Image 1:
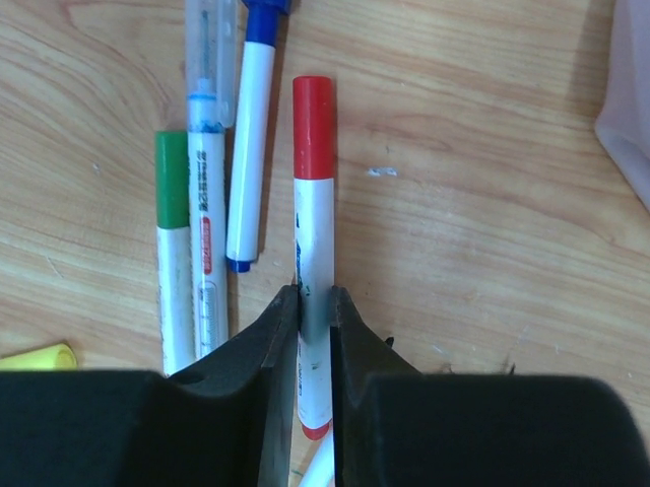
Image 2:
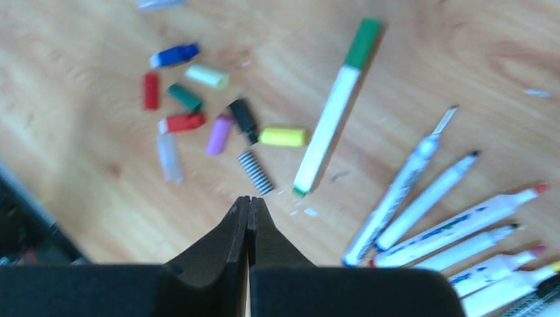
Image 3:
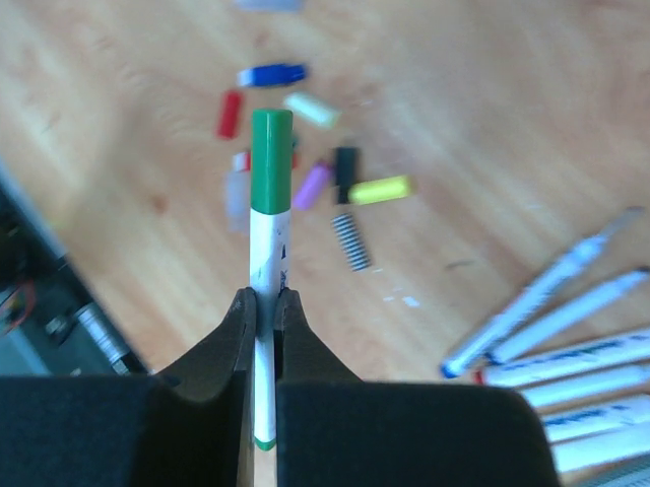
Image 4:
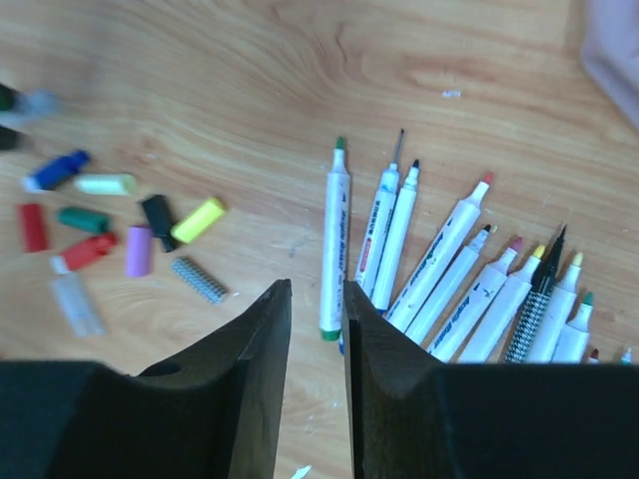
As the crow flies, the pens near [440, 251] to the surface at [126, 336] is eight inches.
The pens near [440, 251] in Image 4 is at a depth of nine inches.
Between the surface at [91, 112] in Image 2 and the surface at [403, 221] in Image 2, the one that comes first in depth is the surface at [403, 221] in Image 2.
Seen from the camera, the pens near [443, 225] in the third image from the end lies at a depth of nine inches.
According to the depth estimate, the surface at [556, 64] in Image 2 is seven inches from the camera.
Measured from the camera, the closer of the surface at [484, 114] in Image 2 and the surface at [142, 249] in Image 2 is the surface at [484, 114] in Image 2.
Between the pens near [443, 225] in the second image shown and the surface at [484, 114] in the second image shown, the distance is three inches.
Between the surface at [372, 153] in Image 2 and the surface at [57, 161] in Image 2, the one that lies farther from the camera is the surface at [57, 161] in Image 2.
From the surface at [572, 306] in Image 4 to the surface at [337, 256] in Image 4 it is five inches.
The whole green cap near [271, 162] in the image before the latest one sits five inches from the camera.
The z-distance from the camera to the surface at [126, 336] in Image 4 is eleven inches.
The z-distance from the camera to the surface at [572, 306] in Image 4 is eight inches.
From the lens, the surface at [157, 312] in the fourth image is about ten inches away.
